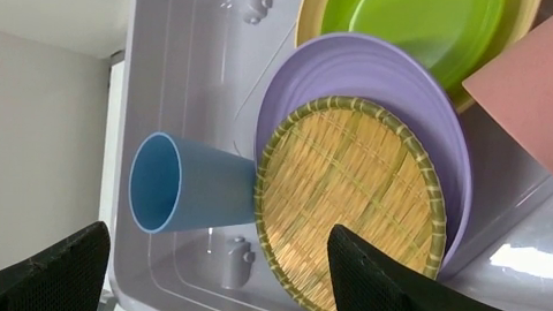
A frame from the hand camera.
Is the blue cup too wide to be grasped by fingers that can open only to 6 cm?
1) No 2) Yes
2
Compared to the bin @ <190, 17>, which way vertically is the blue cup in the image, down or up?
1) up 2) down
2
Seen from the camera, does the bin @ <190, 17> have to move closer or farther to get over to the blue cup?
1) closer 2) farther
1
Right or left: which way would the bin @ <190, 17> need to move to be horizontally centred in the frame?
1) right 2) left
1
